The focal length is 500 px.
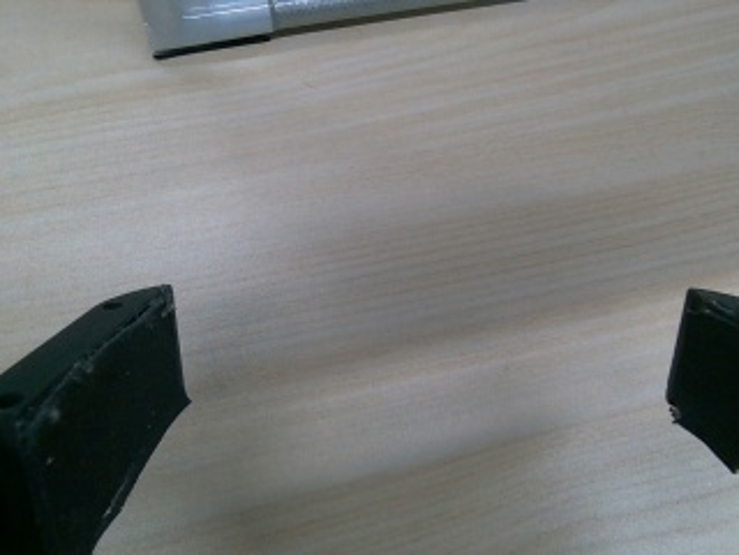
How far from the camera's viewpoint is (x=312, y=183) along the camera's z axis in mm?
143

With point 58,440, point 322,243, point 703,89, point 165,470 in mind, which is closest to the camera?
point 58,440

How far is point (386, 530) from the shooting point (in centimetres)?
11.3

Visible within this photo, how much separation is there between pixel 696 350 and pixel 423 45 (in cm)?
12.5

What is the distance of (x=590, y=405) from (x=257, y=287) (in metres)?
0.090

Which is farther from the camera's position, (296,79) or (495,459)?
(296,79)

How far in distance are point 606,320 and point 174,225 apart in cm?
11.9

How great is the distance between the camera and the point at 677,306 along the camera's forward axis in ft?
0.445

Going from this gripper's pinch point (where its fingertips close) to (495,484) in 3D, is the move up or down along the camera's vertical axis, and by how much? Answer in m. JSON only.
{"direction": "down", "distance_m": 0.042}

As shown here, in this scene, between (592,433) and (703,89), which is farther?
(703,89)

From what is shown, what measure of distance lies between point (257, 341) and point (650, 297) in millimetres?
107

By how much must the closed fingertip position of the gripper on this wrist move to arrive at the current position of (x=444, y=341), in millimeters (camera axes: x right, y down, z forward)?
(8, 9, 16)

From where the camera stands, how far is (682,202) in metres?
0.147

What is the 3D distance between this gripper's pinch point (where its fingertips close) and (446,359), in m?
0.021

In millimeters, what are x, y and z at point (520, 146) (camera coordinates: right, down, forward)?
(46, -40, 151)

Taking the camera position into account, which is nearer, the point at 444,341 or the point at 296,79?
the point at 444,341

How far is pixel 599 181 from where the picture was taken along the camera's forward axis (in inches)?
5.84

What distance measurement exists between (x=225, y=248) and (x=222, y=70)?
6.0 cm

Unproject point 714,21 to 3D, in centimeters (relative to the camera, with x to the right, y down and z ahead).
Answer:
(12.1, -9.0, 17.2)

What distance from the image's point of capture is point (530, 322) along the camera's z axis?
132 mm

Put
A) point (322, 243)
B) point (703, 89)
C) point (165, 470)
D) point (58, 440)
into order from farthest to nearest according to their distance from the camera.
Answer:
point (703, 89) > point (322, 243) > point (165, 470) > point (58, 440)

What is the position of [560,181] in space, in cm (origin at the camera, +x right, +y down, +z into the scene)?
(5.7, -2.8, 14.8)

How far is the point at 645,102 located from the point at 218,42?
0.138 metres

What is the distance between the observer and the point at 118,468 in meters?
0.074

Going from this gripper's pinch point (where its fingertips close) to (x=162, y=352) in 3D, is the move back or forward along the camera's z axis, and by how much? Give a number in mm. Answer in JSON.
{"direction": "back", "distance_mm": 29}

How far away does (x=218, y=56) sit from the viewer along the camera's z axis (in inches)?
6.18

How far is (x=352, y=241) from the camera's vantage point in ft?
0.452
